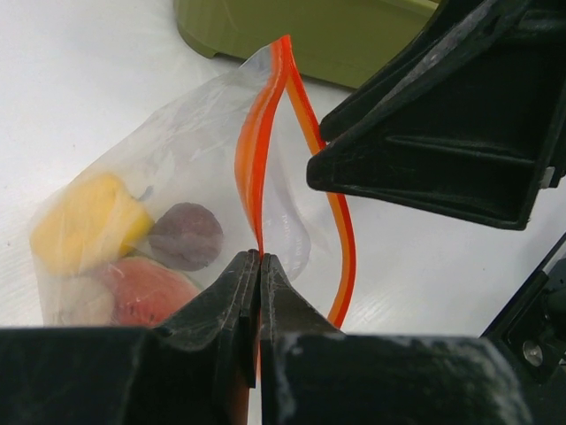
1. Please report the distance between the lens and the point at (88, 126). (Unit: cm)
38.4 cm
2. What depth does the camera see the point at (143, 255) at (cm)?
28.2 cm
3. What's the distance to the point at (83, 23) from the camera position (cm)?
43.2 cm
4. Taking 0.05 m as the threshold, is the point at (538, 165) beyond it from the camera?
yes
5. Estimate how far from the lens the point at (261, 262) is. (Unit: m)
0.133 m
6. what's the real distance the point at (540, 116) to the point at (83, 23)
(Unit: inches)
18.7 in
